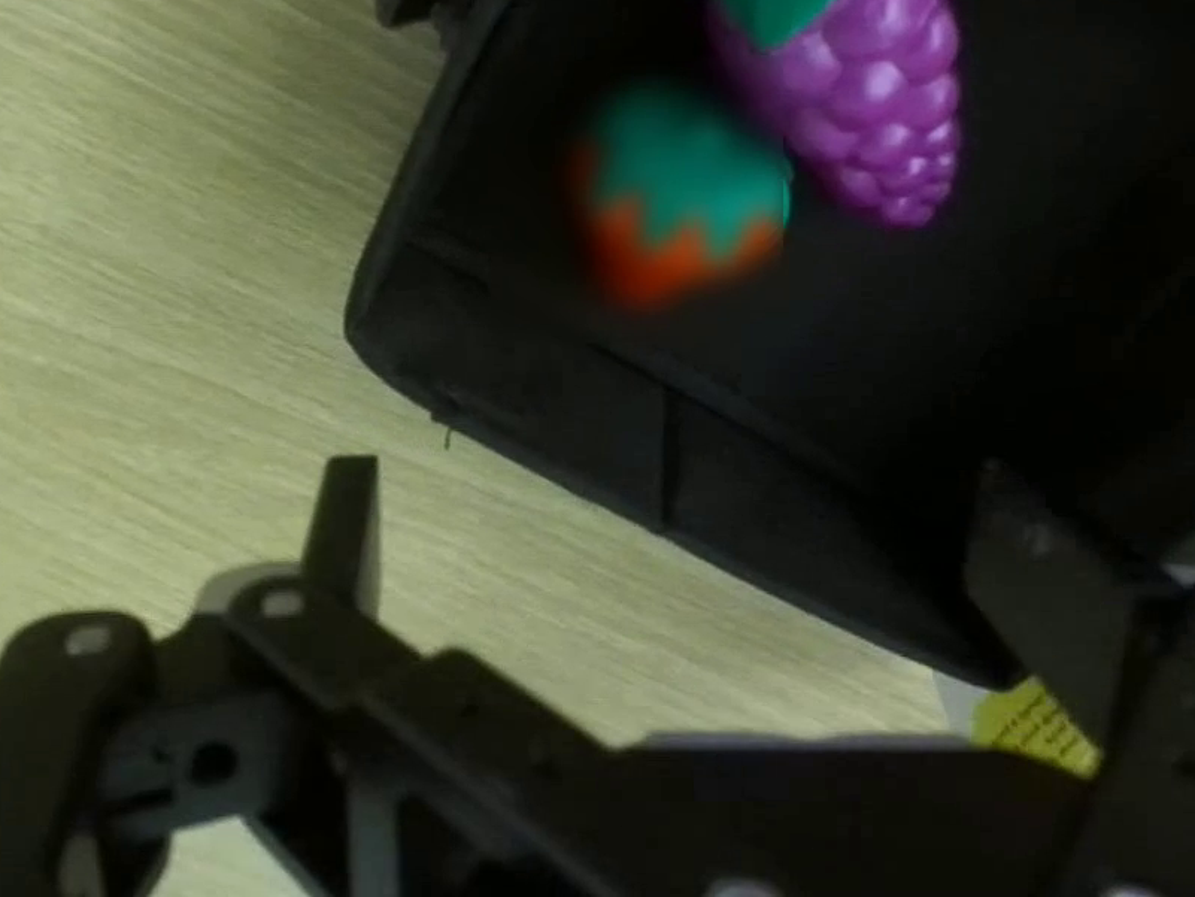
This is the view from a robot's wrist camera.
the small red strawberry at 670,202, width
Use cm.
3.9 centimetres
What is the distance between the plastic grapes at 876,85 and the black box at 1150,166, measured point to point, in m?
0.087 metres
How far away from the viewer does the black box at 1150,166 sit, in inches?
9.3 inches
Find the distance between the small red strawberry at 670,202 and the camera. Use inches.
8.3 inches
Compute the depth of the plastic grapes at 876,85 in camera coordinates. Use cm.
19.1 centimetres
